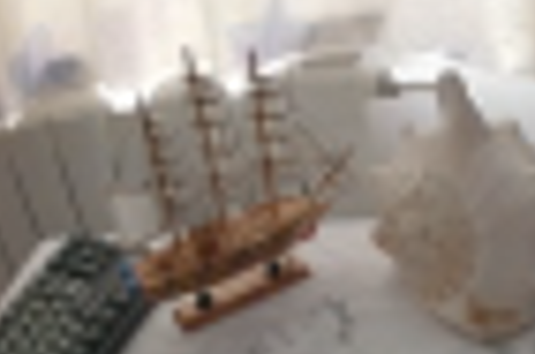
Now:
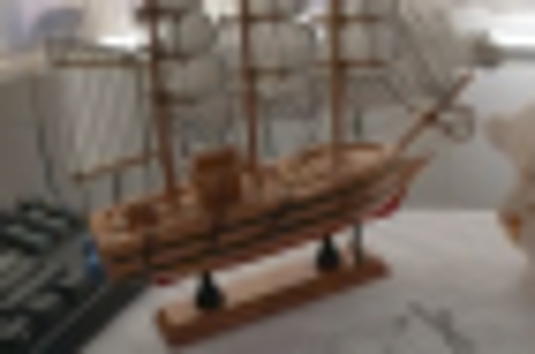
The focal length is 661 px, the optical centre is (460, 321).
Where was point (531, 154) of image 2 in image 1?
[388, 203]
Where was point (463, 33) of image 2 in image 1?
[371, 71]
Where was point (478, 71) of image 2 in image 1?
[384, 100]
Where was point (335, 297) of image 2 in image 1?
[279, 294]
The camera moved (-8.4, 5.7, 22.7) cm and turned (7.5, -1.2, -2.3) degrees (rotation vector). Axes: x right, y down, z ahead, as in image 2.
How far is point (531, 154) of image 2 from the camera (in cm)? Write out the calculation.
Same point in image 1: (388, 203)
Lens distortion: small
With the camera's turn undone = (388, 203) rotated by (-7.5, 1.2, 2.3) degrees = (406, 288)
Parallax in y = 288 - 154 = 134 px
Pixels from centre = 288 - 321 = -33 px
Depth = (focal length × move down - pixels from centre × move ahead) / parallax = (661 × 5.7 - (-33) × 22.7) / 134 = (3767.7 - (-749.1)) / 134 = 4516.8 / 134 = 33.7 cm
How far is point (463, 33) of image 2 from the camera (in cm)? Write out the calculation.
Same point in image 1: (371, 71)
Lens distortion: too large to triangulate
Estimated depth ≈ 54.8 cm
